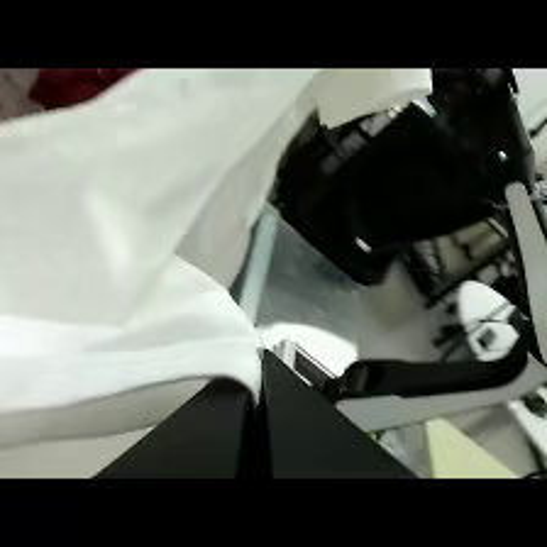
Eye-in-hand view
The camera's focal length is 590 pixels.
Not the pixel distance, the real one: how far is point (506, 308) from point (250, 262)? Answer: 123.5 centimeters
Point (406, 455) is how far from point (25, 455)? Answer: 64.0 centimeters
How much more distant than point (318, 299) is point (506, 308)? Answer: 78.1 centimeters
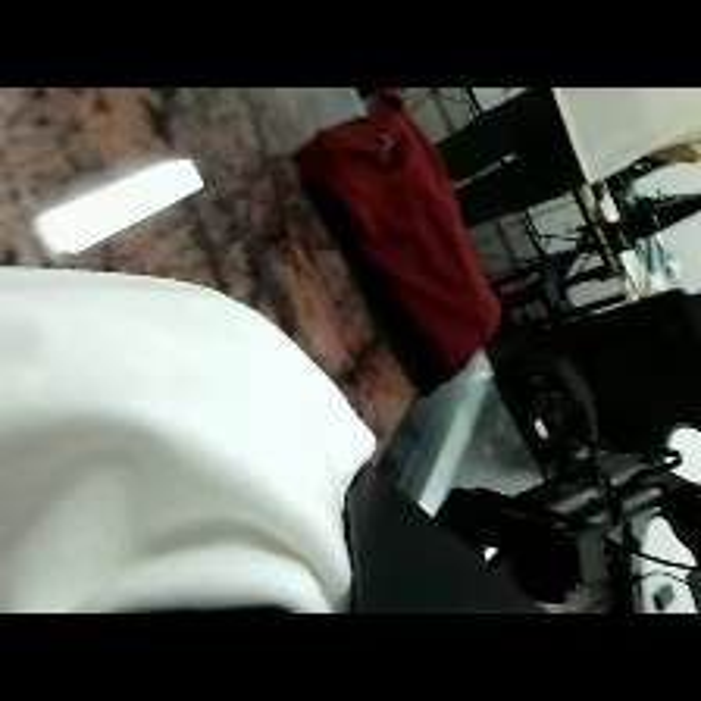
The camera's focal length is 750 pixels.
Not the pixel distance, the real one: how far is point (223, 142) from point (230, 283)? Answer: 16.8 centimeters
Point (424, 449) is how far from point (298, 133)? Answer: 42.5 centimeters
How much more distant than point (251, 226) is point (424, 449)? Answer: 18.2 centimeters
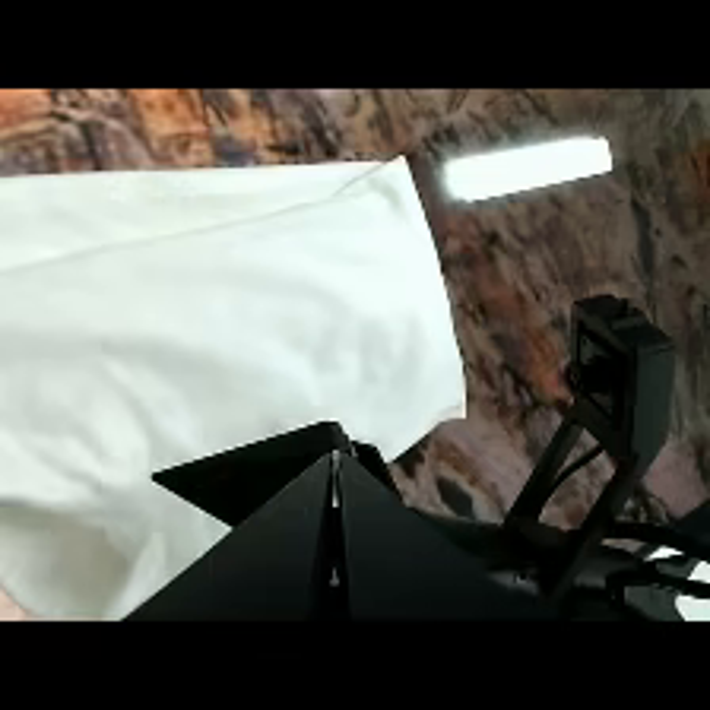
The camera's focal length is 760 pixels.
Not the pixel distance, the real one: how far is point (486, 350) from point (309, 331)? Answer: 17.0 centimeters
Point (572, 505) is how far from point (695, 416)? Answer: 20.4 centimeters
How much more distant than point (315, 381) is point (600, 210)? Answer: 19.2 centimeters
